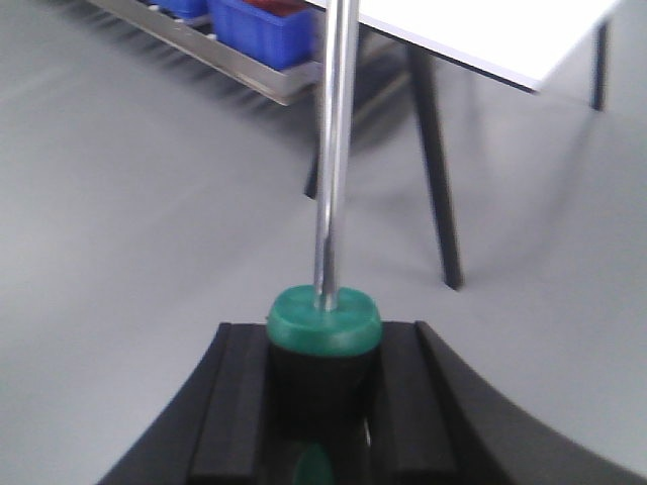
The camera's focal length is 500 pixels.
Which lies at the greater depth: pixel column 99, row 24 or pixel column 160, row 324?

pixel column 99, row 24

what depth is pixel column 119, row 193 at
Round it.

1.7 meters

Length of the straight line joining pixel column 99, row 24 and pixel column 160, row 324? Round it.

1.8 meters

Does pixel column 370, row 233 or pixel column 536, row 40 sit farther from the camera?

pixel column 370, row 233

